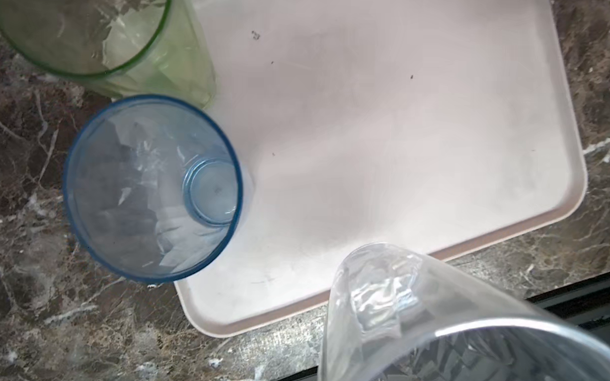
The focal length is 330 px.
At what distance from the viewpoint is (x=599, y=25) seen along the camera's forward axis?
1.032 ft

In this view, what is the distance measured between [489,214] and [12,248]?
43.1 cm

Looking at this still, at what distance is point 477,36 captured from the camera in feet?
1.01

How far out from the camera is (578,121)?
0.31 m

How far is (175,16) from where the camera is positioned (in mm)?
173

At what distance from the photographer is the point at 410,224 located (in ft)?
1.00

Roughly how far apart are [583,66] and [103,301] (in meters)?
0.49

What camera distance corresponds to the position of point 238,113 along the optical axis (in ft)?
1.00

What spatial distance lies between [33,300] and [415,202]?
35.3 cm

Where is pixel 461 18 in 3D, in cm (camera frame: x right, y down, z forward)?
(14.1, -14.3, 30.9)

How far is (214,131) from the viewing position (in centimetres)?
16.6

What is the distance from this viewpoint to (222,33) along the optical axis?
11.99 inches

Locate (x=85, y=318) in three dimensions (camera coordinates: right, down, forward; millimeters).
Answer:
(-197, 109, 302)

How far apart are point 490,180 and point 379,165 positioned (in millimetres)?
106
